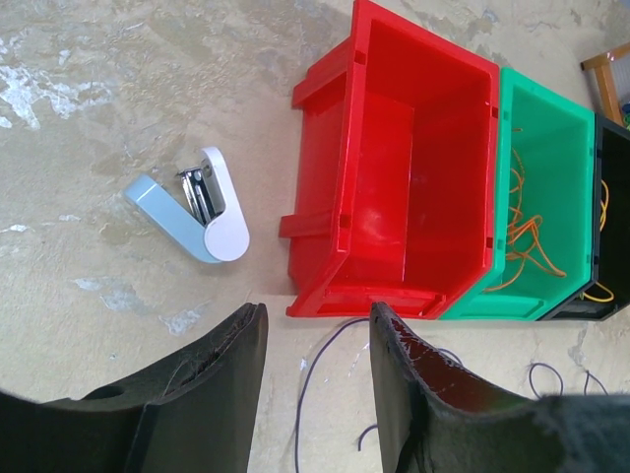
Q1. Fingers closer to the red bin located at column 389, row 224 or the black bin located at column 626, row 152?
[1] the red bin [2] the black bin
A1. [1] the red bin

Q2. What's the remaining forward stroke to the green bin located at column 545, row 125?
[1] 5.6 inches [2] 9.1 inches [3] 3.4 inches
A2. [2] 9.1 inches

Q3. The green bin located at column 545, row 125 on the left side of the tool?
[1] No [2] Yes
A3. [1] No

